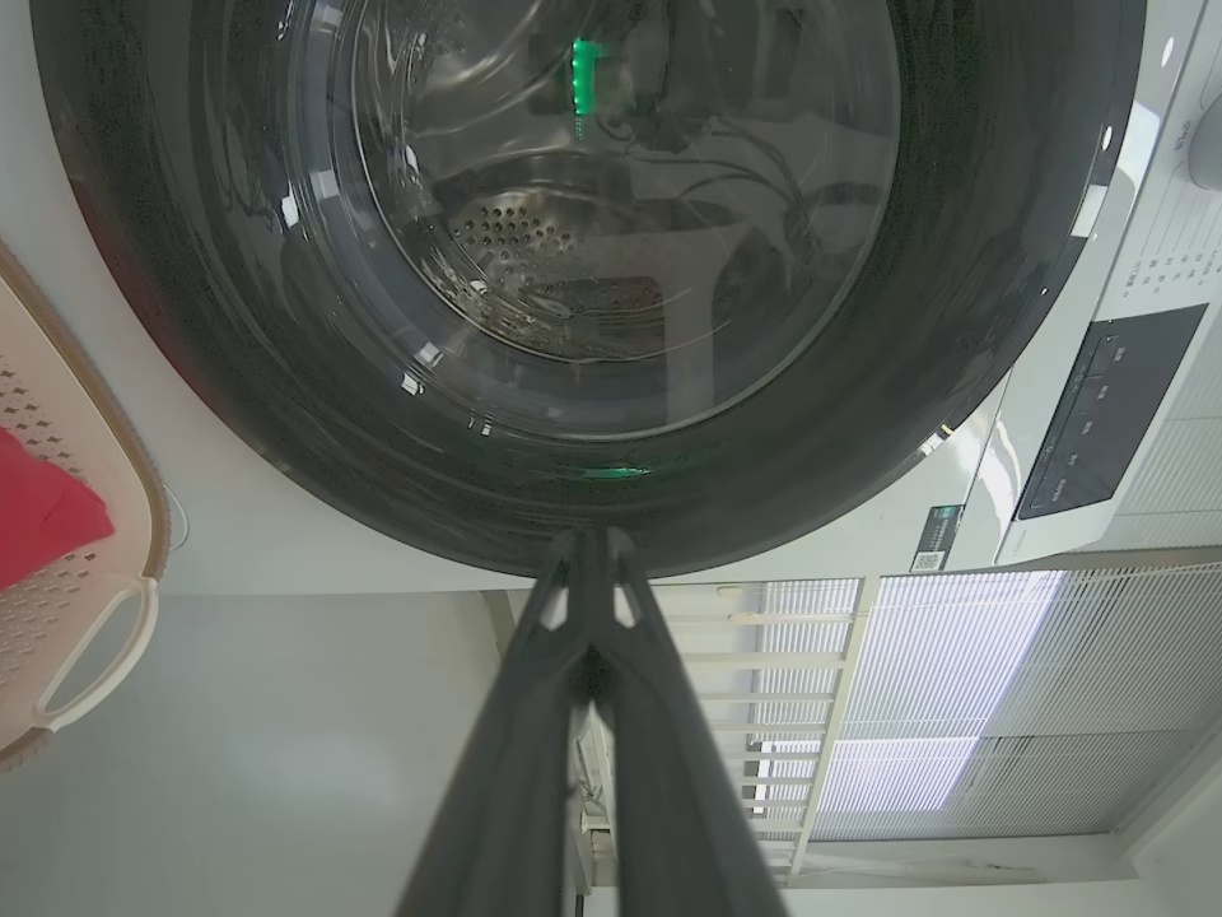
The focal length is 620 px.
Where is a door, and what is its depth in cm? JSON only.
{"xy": [919, 358], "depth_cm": 33.3}
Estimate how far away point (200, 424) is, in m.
0.41
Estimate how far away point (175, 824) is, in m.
0.60
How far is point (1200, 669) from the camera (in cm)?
186.6
